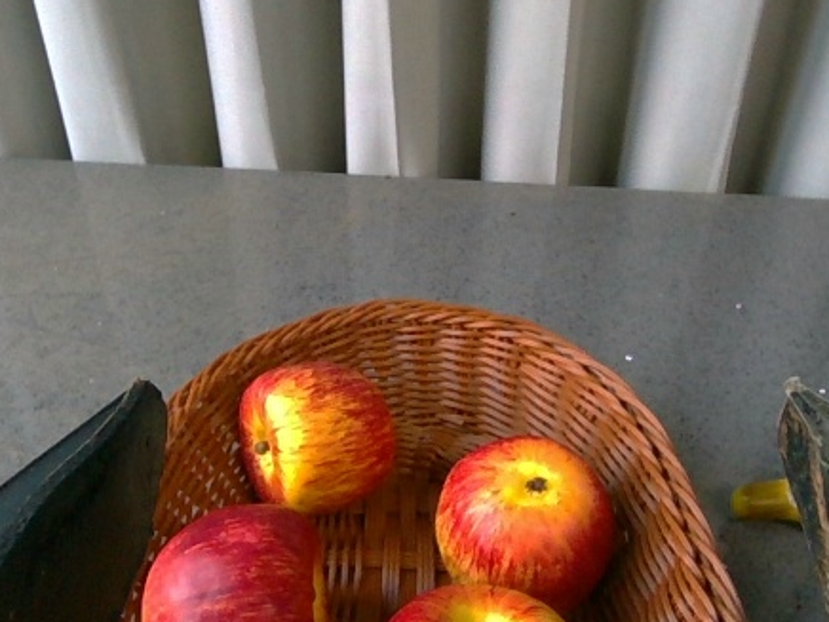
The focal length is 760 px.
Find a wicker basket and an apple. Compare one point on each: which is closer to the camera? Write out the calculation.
Wicker basket: at (466, 377), depth ≈ 39.7 cm
Apple: at (234, 621), depth ≈ 23.5 cm
Compare the depths: 23.5 < 39.7
Answer: apple
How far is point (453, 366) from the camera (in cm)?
39.8
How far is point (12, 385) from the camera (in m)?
0.460
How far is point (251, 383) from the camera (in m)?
0.371
